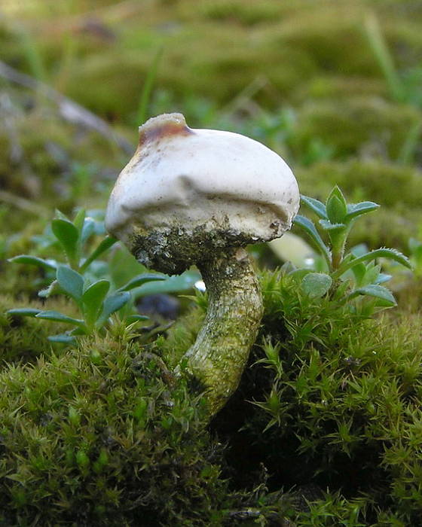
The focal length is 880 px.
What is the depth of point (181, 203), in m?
0.057
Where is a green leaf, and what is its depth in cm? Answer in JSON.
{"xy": [373, 257], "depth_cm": 6.3}
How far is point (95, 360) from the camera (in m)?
0.059
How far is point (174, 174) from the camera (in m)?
0.056
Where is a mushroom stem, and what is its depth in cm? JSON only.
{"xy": [226, 324], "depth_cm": 6.2}
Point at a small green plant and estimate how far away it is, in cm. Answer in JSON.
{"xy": [81, 281], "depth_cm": 6.4}
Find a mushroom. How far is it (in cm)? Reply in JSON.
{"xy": [205, 230], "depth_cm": 5.8}
